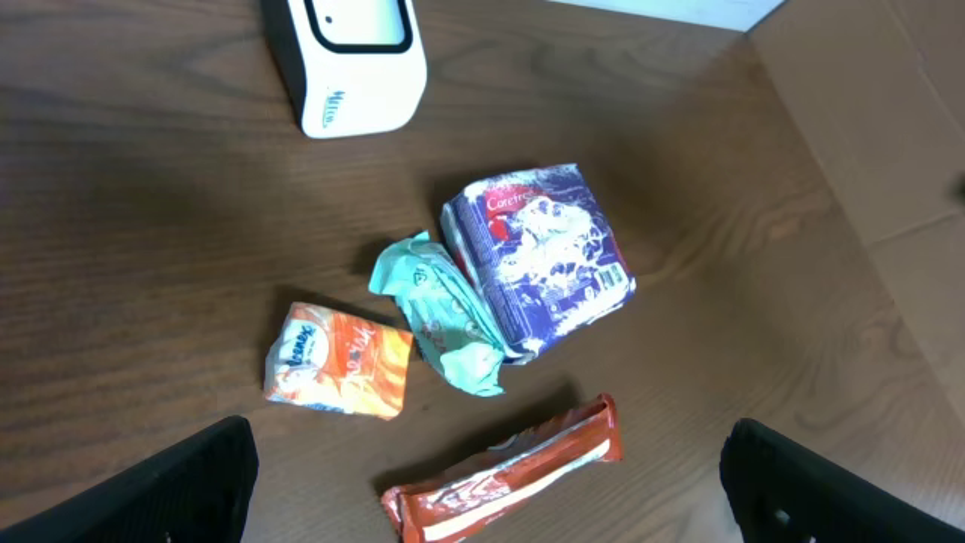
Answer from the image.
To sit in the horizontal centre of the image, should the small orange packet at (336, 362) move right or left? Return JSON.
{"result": "right"}

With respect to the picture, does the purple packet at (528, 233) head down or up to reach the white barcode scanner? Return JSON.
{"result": "up"}

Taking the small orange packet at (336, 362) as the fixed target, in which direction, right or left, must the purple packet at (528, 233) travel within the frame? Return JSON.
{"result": "left"}

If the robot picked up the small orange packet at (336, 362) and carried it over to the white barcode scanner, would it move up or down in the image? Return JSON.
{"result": "up"}

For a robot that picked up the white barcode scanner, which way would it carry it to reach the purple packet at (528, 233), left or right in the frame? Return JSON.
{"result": "right"}

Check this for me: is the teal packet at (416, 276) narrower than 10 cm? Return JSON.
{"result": true}

